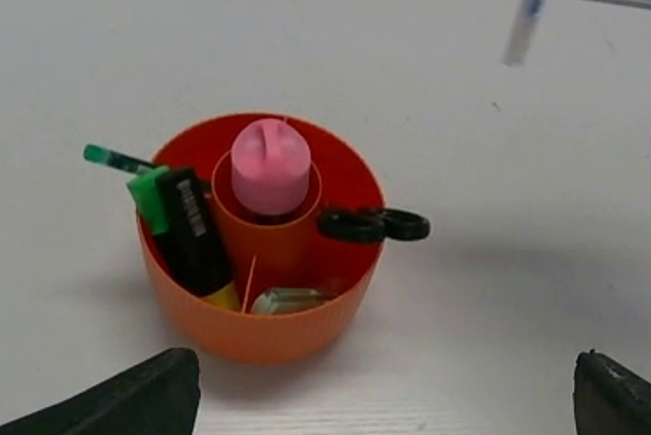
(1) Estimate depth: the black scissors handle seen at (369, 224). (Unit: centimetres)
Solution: Maybe 38.2 cm.
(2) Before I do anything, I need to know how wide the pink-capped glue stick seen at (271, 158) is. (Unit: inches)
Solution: Best guess: 1.6 in.
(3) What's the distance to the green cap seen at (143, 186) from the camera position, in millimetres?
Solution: Somewhere near 384 mm.
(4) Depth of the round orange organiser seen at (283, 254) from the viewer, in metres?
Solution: Maybe 0.402 m.
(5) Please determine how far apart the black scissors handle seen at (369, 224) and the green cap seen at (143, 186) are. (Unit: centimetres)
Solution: Best guess: 12.9 cm.
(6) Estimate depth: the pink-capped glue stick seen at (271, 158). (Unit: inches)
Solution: Approximately 14.1 in.
